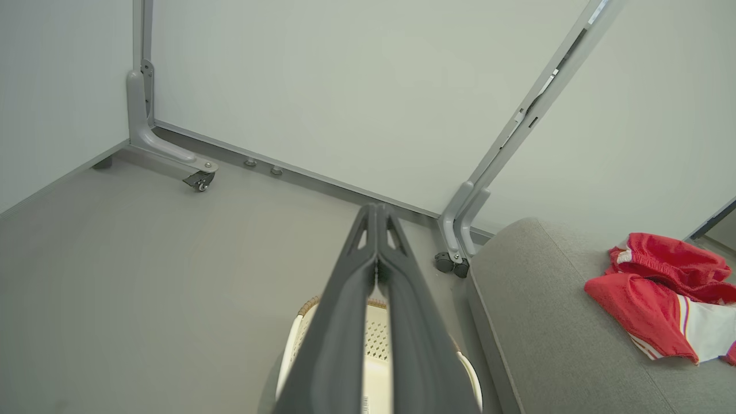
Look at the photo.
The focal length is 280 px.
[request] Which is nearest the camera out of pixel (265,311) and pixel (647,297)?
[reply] pixel (647,297)
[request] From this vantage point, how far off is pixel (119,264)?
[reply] approximately 0.527 m
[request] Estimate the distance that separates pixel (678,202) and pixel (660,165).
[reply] approximately 0.232 m
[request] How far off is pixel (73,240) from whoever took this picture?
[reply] approximately 0.523 m
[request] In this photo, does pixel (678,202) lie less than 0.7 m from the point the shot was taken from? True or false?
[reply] false
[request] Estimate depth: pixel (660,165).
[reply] approximately 0.898 m
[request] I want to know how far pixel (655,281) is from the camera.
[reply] approximately 0.463 m
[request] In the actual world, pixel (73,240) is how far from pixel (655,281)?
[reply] approximately 1.079 m
